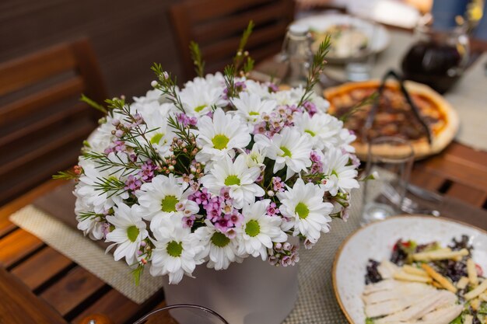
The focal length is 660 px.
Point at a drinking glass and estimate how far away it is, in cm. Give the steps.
Pixel: (386, 178)
Endpoints: (375, 221), (395, 137)
Apparent span = √((395 − 375)² + (221 − 137)²) = 86 px
Actual span ≈ 14.2 cm
Distance = focal length × actual span / apparent span = 660 × 14.2 / 86 = 109.0 cm
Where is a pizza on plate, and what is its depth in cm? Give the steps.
Pixel: (394, 116)
Endpoints: (324, 95), (457, 128)
Apparent span = √((457 − 324)² + (128 − 95)²) = 137 px
Actual span ≈ 26.7 cm
Distance = focal length × actual span / apparent span = 660 × 26.7 / 137 = 128.6 cm
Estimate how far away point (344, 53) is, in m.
1.526
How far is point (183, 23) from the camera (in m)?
1.602
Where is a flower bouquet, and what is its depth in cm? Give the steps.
Pixel: (214, 171)
Endpoints: (76, 196), (352, 148)
Apparent span = √((352 − 76)² + (196 − 148)²) = 280 px
Actual span ≈ 34.0 cm
Distance = focal length × actual span / apparent span = 660 × 34.0 / 280 = 80.1 cm
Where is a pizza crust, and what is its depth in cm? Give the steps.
Pixel: (419, 144)
Endpoints: (324, 95), (455, 133)
Apparent span = √((455 − 324)² + (133 − 95)²) = 136 px
Actual span ≈ 25.2 cm
Distance = focal length × actual span / apparent span = 660 × 25.2 / 136 = 122.3 cm
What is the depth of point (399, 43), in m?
1.641
